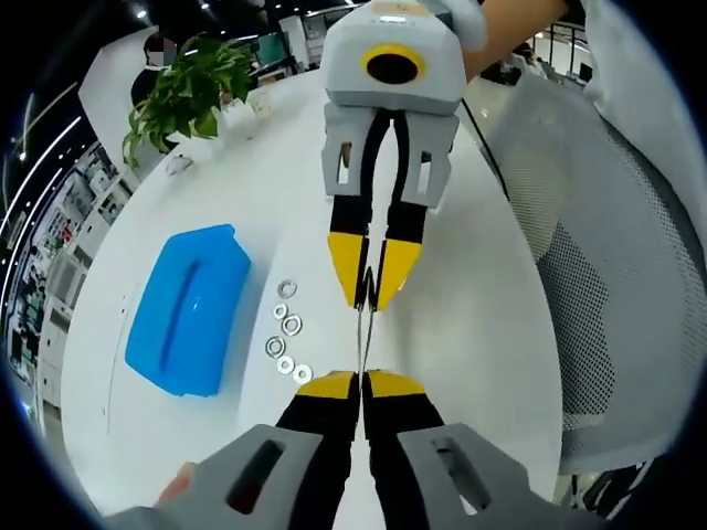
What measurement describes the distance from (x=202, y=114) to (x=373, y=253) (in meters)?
0.499

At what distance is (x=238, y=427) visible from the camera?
142 mm

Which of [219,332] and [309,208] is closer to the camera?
[219,332]

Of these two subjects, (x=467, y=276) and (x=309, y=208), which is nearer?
(x=467, y=276)

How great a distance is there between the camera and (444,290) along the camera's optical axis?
0.184 metres

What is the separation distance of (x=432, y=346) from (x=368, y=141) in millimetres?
150

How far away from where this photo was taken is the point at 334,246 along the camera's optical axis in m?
0.137

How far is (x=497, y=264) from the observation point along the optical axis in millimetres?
187

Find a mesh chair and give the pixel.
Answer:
(598, 276)

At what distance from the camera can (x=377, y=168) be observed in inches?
11.68

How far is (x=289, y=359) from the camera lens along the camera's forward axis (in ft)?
0.571

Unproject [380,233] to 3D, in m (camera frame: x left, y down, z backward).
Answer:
(-0.023, -0.032, -0.231)

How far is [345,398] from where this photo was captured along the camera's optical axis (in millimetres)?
79

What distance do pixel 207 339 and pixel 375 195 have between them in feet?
0.761

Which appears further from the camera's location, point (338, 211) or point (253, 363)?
point (253, 363)

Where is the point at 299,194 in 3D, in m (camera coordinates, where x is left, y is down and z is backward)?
(0.076, -0.094, -0.293)

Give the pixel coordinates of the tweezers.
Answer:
(363, 338)

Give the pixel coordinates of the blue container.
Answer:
[152,351]

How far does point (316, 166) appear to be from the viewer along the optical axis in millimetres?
328

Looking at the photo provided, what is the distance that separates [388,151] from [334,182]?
231 mm
